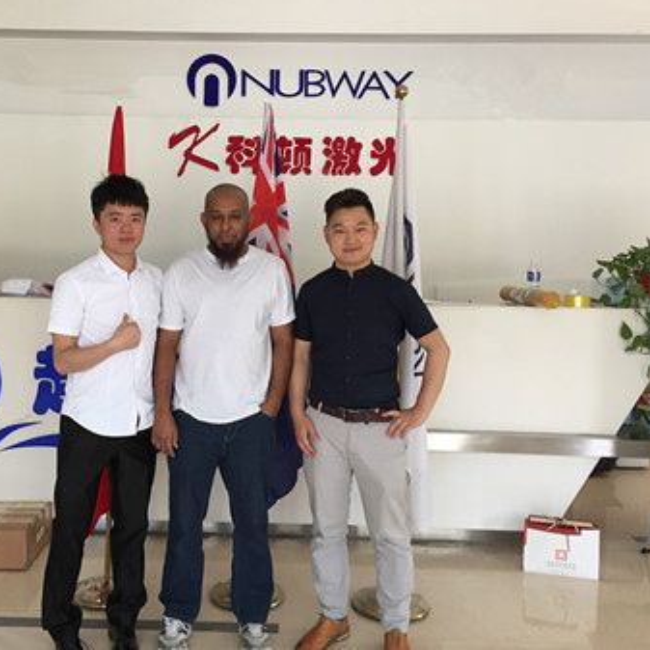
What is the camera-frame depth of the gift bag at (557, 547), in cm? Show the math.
Edge pixels: (522, 547), (600, 547)
Physical size across the view ≈ 36.3 cm
Apparent size = 600 - 522 = 78 px
Focal length ≈ 810 px
Depth = focal length * physical size / apparent size = 810 * 36.3 / 78 = 377.0 cm
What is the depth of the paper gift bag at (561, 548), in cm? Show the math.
Edge pixels: (522, 548), (600, 548)
Physical size across the view ≈ 36.4 cm
Apparent size = 600 - 522 = 78 px
Depth = focal length * physical size / apparent size = 810 * 36.4 / 78 = 378.0 cm
